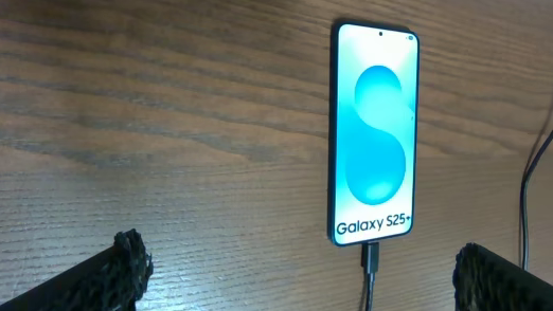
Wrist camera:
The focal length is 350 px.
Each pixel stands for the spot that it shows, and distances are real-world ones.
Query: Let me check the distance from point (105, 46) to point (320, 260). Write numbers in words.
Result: one hundred ninety-one millimetres
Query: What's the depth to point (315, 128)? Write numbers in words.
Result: two hundred thirty-six millimetres
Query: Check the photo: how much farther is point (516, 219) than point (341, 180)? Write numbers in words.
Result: one hundred three millimetres
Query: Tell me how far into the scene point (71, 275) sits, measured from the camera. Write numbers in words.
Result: seventy-eight millimetres
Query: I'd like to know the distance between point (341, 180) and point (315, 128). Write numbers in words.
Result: forty-one millimetres
